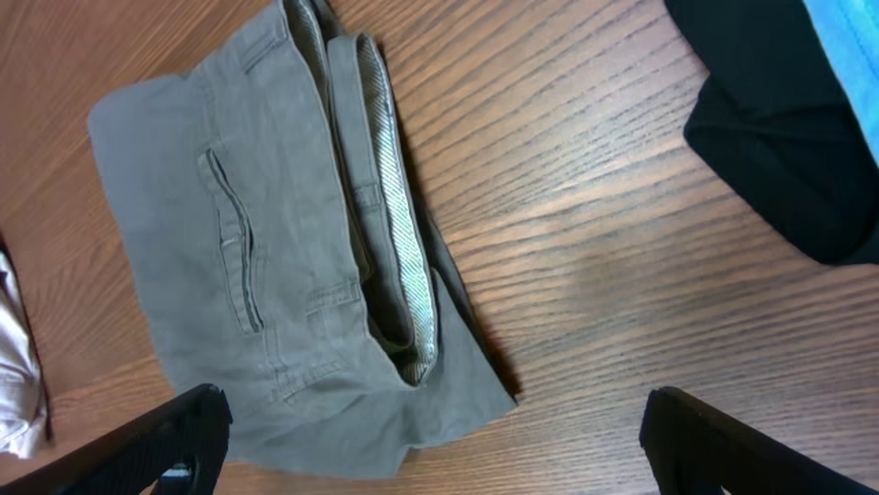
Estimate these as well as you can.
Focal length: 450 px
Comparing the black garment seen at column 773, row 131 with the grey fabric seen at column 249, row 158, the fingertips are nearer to the black garment.
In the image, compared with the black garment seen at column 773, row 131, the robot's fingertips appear lower.
